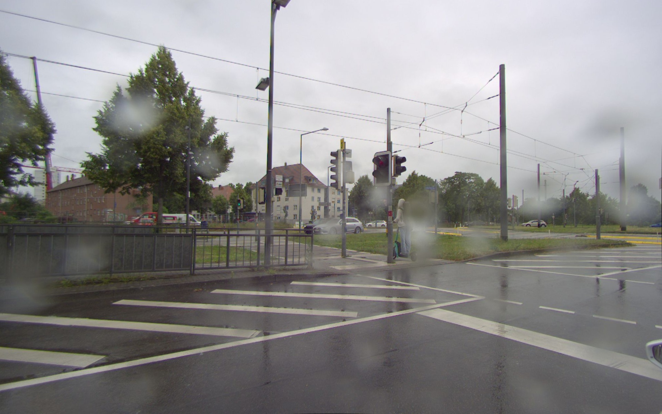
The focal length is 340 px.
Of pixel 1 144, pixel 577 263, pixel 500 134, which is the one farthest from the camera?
pixel 1 144

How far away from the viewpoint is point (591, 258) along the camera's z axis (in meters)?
10.8

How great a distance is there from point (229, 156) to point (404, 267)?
2348 centimetres

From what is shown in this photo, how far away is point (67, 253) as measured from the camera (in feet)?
19.8

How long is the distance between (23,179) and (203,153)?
12382 mm

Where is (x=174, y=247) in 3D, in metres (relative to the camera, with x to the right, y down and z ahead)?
(-3.26, 0.76, 6.95)

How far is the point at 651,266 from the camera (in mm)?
9322

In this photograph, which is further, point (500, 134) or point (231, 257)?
point (500, 134)

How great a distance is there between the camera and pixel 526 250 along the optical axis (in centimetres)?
1218

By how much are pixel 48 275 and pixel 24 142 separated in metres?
26.0

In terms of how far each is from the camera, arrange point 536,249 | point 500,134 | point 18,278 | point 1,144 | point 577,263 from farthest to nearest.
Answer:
point 1,144, point 500,134, point 536,249, point 577,263, point 18,278

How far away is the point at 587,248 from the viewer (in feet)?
44.0

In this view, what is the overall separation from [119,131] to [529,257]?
27099 millimetres

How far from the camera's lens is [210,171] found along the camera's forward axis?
96.9 feet

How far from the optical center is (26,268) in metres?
5.73

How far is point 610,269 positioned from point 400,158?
6027 millimetres

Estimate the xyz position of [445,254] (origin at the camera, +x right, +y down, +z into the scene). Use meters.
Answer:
(3.64, 1.41, 11.00)

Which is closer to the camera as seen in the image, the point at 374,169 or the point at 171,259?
the point at 171,259

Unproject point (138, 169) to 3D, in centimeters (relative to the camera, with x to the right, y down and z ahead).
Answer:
(-1522, -299, 2642)

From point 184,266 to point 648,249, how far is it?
54.2ft

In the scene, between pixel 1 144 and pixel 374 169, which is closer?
pixel 374 169

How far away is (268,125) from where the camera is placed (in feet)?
26.5

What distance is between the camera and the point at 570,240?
47.5 ft
